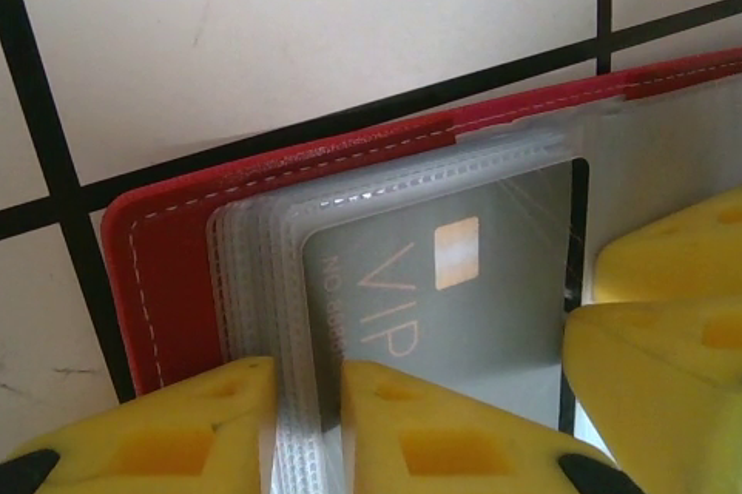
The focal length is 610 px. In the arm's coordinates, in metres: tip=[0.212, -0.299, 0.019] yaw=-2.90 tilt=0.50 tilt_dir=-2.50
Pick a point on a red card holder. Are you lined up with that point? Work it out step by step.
Red card holder: at (165, 287)
Where the gripper would land: (308, 388)
Error right in the image ~ -0.020 m
Error up in the image ~ 0.019 m
Image right, in the arm's axes = (cos(yaw), sin(yaw)) = (cos(-2.90), sin(-2.90)) = (-0.971, -0.239)
Image up, in the arm's axes = (-sin(yaw), cos(yaw)) = (0.239, -0.971)
Move = error right * image right + error up * image up = -0.020 * (-0.971, -0.239) + 0.019 * (0.239, -0.971) = (0.024, -0.014) m
Target = tip + move = (0.212, -0.299) + (0.024, -0.014) = (0.236, -0.313) m
Distance to move = sqrt(0.024**2 + (-0.014)**2) = 0.028 m
Lined up (within 0.02 m)? 0.028 >= 0.02, so no
